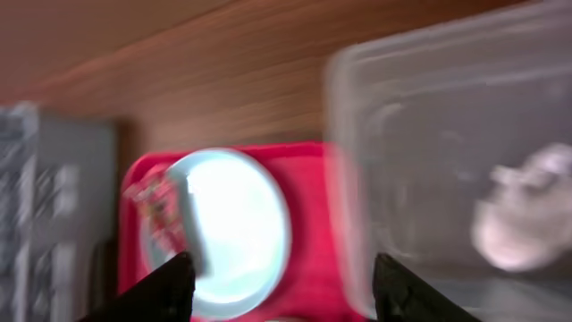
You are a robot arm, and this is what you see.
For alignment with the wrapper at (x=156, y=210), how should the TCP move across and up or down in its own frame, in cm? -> left 15.1 cm, then down 12.5 cm
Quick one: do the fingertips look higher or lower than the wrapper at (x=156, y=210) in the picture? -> lower
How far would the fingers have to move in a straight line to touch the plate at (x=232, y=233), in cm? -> 24.2 cm
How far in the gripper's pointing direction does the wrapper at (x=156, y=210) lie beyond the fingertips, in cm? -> 21.4 cm
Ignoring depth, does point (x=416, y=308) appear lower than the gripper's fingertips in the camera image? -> yes
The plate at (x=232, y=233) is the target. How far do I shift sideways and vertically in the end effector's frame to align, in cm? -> left 5.8 cm, then down 13.9 cm
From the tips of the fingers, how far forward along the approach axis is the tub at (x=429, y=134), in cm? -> 18.7 cm
